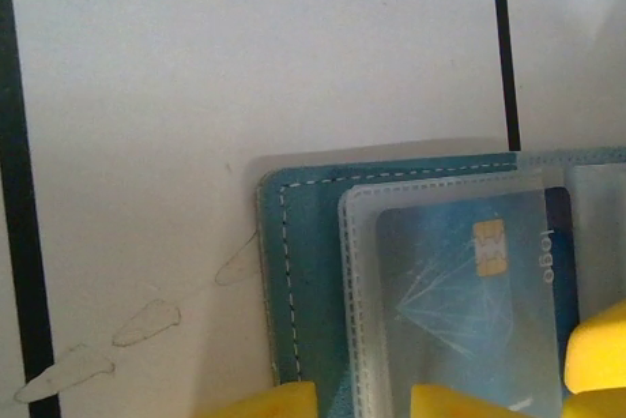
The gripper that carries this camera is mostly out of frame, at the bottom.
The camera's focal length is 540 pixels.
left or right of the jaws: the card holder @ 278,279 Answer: Left
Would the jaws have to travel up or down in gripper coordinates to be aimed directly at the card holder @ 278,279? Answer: Up
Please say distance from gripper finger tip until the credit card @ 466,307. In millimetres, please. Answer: Approx. 29 millimetres
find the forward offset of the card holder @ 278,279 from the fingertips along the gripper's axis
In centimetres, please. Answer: Approx. 0.8 centimetres
